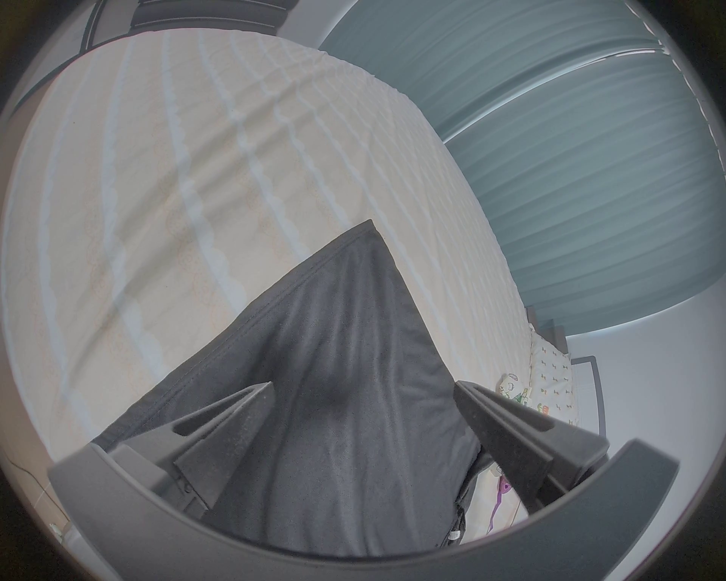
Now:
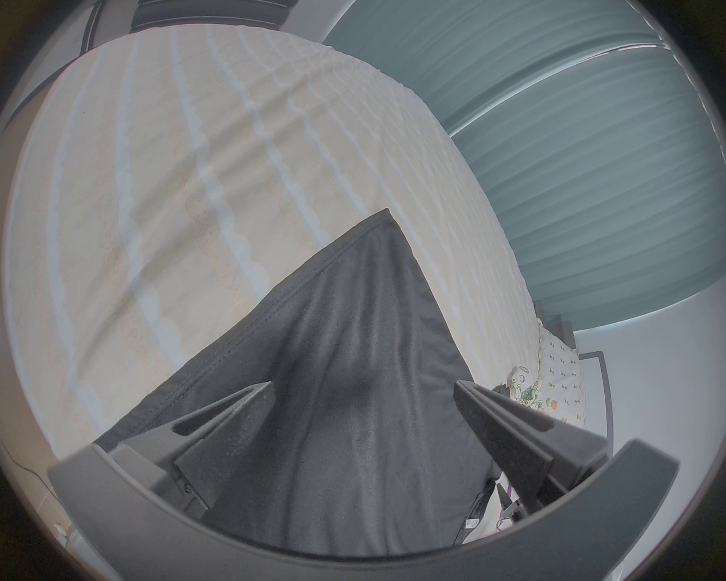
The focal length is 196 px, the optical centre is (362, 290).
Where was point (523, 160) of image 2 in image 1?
[517, 166]
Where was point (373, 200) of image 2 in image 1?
[356, 211]
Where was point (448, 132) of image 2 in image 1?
[442, 137]
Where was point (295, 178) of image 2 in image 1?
[276, 191]
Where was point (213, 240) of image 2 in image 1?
[193, 257]
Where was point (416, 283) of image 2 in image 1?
[398, 295]
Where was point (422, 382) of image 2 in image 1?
[402, 394]
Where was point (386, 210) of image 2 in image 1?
[369, 221]
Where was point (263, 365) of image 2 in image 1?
[240, 378]
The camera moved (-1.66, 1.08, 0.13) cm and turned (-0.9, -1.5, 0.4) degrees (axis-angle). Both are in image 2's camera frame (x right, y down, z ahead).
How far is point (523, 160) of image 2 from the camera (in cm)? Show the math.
Match in image 1: (517, 166)
Lens distortion: too large to triangulate
Depth: about 87.6 cm
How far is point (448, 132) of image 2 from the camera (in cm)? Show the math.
Match in image 1: (442, 137)
Lens distortion: too large to triangulate
Depth: about 104.5 cm
